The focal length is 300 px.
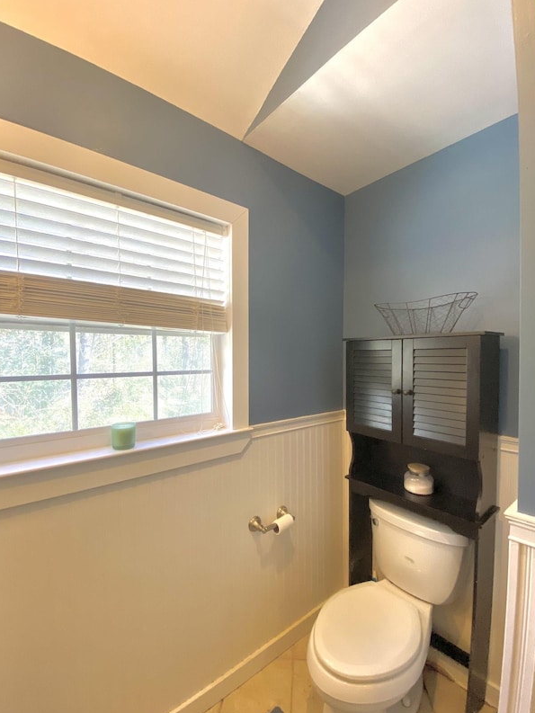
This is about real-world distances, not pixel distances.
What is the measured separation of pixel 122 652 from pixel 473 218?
208 cm

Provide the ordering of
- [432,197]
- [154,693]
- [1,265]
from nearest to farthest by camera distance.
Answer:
1. [1,265]
2. [154,693]
3. [432,197]

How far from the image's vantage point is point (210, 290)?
4.15ft

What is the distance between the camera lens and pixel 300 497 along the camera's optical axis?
1496mm

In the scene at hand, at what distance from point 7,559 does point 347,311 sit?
1695mm

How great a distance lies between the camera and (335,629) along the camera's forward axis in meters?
1.07

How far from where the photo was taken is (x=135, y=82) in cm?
104

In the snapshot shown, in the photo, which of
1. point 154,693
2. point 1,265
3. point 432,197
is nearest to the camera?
point 1,265

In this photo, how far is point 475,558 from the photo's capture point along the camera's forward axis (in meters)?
1.10

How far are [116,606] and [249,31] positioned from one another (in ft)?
6.25

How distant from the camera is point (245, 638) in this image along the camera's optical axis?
1.30 meters

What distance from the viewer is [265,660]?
4.43 feet

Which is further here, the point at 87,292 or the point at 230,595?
the point at 230,595

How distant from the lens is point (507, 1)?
31.2 inches

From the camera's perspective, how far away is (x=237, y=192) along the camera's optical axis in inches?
51.0

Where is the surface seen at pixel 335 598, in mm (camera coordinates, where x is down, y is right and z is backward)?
(1006, 283, -1228)

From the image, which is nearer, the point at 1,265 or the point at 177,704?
the point at 1,265

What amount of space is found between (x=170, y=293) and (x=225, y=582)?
46.9 inches

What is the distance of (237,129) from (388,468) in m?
1.67

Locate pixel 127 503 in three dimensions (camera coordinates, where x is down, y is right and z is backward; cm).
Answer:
(50, -47, -101)

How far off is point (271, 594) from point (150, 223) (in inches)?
66.3

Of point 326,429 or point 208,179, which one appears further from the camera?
point 326,429

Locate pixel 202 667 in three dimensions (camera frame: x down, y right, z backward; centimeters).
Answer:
(124, -26, -117)
